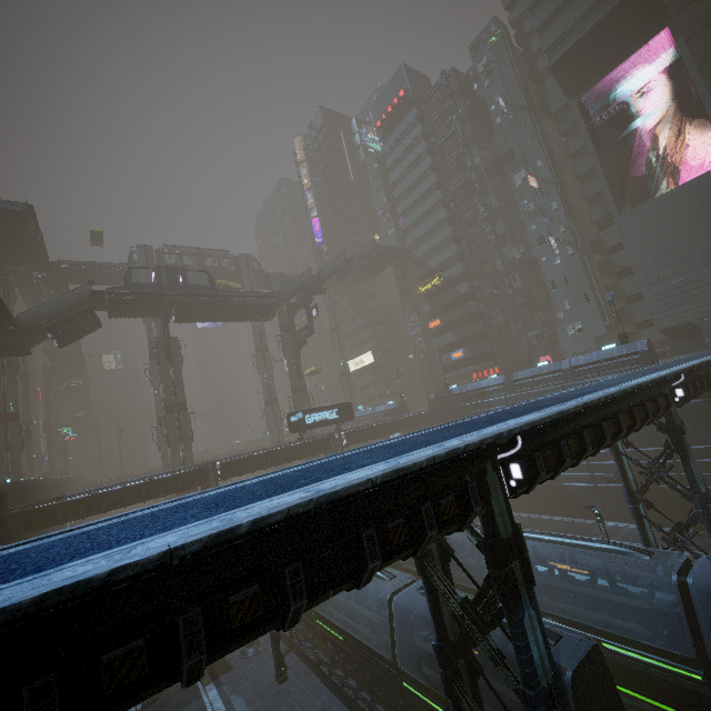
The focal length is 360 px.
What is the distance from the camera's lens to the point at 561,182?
45250 millimetres

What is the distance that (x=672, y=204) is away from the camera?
3359 centimetres

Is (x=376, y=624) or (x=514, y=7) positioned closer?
(x=376, y=624)

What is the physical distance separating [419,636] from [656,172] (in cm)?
6331

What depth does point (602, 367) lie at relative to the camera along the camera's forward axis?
29969 millimetres

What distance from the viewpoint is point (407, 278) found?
2470 inches

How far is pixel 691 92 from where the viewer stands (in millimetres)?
45531

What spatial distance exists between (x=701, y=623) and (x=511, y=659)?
6.70 meters

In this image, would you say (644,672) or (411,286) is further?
(411,286)

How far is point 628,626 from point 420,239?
5295cm

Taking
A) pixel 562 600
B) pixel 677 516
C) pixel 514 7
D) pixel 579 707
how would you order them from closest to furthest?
pixel 579 707
pixel 562 600
pixel 677 516
pixel 514 7

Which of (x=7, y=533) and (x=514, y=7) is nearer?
(x=7, y=533)

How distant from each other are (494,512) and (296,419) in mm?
28570

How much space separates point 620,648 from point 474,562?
7.18m

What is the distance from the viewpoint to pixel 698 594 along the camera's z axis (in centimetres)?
1286

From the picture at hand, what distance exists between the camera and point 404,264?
208ft

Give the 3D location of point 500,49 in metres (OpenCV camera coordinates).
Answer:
(19.37, -40.89, 47.50)

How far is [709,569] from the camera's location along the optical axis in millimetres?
15227

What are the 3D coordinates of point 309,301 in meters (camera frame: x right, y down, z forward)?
(-6.15, -7.19, 47.41)

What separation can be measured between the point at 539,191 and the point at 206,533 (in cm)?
5303

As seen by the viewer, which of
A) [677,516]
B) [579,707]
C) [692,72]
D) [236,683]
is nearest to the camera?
[579,707]

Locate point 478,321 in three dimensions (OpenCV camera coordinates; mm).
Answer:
(17384, -4798, 50344)

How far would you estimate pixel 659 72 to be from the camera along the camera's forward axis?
4409 centimetres
